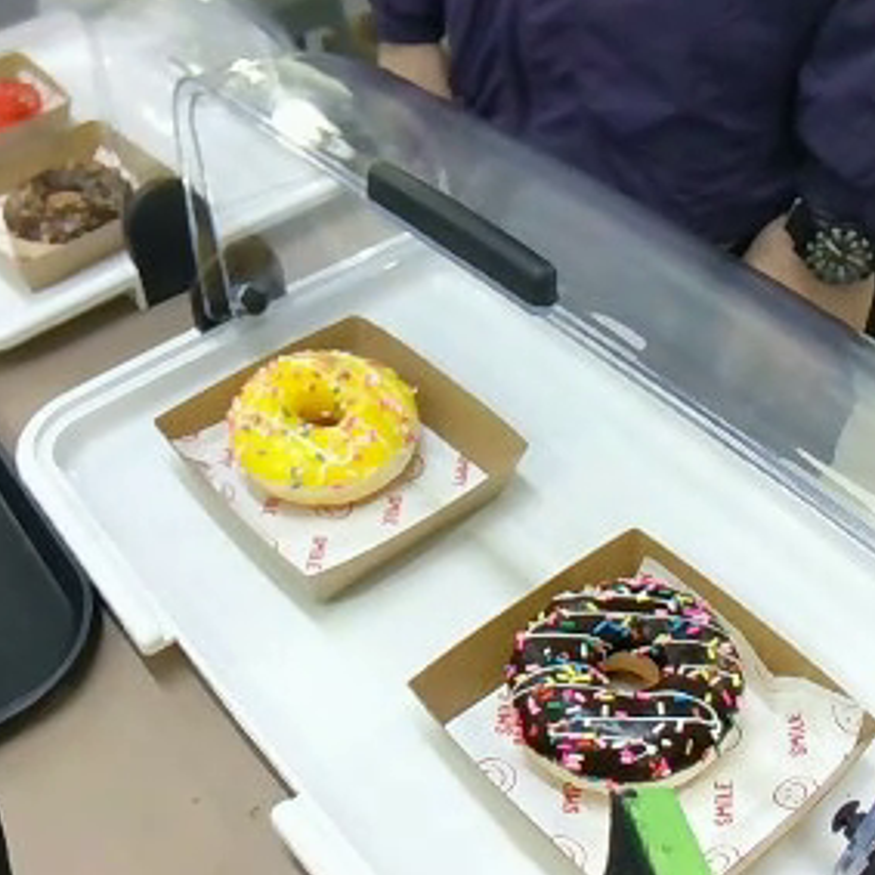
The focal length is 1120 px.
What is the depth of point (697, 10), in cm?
57.0
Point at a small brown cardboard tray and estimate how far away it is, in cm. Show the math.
Location: (471, 449)
Edge pixels: (228, 518), (453, 381)
Size in pixels = √((453 − 228)² + (518 − 381)²) = 263 px
Real size ≈ 12.9 cm
Distance from the camera = focal length × real size ÷ size in pixels = 1120 × 12.9 ÷ 263 = 54.9 cm
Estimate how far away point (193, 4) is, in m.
0.566
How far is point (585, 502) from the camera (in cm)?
51.2
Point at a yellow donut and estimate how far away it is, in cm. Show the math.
Location: (320, 425)
Edge pixels: (230, 429), (415, 429)
Size in pixels = 415 − 230 = 185 px
Real size ≈ 8.6 cm
Distance from the camera = focal length × real size ÷ size in pixels = 1120 × 8.6 ÷ 185 = 52.1 cm
